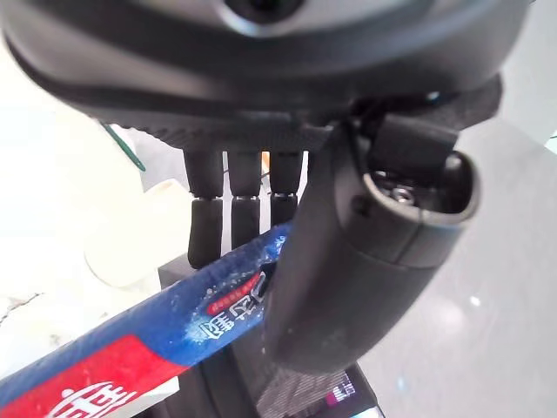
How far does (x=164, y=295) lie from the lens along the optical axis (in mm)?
109

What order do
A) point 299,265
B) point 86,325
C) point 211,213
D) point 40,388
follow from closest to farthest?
1. point 299,265
2. point 40,388
3. point 211,213
4. point 86,325

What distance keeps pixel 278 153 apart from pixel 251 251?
0.046m

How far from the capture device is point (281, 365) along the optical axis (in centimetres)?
9.2

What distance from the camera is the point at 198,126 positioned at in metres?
0.061

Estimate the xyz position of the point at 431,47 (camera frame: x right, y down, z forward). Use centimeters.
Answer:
(2.4, -2.7, 4.1)

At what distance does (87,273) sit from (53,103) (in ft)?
1.020

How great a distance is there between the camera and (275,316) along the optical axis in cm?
8.7

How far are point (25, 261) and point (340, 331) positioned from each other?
28.7cm

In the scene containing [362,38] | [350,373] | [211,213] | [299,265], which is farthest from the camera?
[350,373]

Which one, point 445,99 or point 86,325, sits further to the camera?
point 86,325

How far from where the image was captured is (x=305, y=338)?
77 mm

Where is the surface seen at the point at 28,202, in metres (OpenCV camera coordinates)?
(-0.263, -0.017, 0.274)

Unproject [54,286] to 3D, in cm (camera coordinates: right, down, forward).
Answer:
(-20.6, 6.3, 24.0)

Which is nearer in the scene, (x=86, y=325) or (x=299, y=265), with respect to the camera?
(x=299, y=265)

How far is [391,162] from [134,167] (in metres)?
0.654

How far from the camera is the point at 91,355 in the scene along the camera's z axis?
0.097 m

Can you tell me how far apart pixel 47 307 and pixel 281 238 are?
232 millimetres

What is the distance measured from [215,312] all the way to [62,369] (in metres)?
0.058

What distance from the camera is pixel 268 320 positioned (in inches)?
3.66

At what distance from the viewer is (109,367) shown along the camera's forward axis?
9.7 cm

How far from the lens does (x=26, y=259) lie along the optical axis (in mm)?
231

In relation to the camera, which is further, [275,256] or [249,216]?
[249,216]
